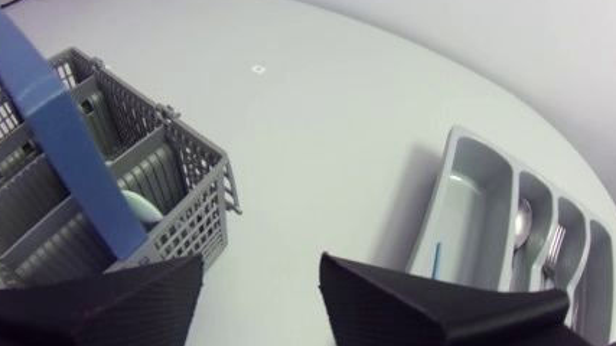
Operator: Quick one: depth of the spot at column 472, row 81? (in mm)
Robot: That's 517 millimetres.
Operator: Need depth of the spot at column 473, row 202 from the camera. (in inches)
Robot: Roughly 13.6 inches.
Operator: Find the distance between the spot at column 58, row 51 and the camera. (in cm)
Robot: Roughly 42.4 centimetres.
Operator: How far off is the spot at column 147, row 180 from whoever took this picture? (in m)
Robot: I'd say 0.213 metres.
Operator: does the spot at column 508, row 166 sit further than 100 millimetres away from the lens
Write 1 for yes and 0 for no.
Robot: 1
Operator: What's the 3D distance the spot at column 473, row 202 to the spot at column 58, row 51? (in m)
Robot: Around 0.676 metres, point to point.
